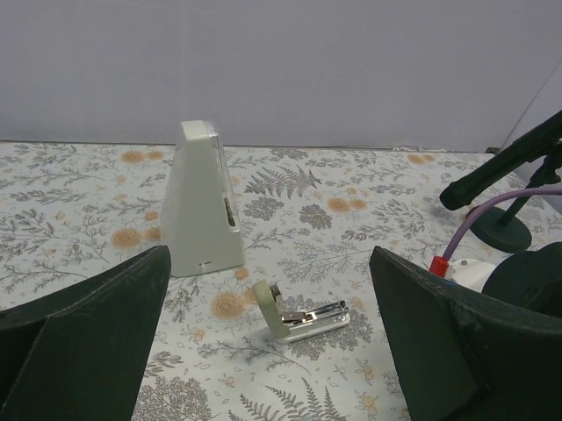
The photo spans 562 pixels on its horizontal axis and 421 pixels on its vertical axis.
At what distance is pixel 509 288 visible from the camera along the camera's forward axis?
23.8 centimetres

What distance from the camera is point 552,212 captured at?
28.45 inches

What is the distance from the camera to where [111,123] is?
2.132 ft

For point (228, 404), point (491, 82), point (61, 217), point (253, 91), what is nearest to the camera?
point (228, 404)

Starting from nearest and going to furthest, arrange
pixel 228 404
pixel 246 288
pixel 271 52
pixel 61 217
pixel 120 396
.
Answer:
1. pixel 120 396
2. pixel 228 404
3. pixel 246 288
4. pixel 61 217
5. pixel 271 52

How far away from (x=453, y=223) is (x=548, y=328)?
0.643m

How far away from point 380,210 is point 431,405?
0.565 metres

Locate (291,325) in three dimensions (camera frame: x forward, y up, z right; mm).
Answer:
(403, -132, 20)

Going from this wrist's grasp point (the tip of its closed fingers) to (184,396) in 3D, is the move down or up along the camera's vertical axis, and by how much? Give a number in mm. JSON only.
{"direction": "down", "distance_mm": 173}

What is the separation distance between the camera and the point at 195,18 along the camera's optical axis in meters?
0.563

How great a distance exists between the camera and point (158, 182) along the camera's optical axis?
0.591m

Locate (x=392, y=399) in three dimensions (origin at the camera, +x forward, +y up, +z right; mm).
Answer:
(388, -211, 134)

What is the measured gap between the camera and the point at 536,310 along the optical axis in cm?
21.7

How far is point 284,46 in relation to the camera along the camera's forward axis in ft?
2.047

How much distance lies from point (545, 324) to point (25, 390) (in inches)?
4.00

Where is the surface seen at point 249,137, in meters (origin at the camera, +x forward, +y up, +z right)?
(0.734, 0.163, -0.052)

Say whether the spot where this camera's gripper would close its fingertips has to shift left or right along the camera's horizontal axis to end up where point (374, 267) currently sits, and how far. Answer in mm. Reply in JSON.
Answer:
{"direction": "right", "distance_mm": 44}

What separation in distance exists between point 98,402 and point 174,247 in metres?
0.347

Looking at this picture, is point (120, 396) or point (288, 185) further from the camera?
point (288, 185)

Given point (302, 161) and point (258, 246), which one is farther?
point (302, 161)

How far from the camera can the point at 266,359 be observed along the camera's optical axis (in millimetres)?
399

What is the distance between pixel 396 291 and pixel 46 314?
10.3 cm

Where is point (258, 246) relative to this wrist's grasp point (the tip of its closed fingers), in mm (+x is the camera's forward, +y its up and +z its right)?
(374, -32, -22)

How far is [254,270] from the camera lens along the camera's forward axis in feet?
1.604

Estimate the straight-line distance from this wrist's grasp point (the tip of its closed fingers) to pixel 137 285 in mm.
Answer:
57

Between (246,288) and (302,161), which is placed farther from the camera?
(302,161)

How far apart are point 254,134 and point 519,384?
70.5 centimetres
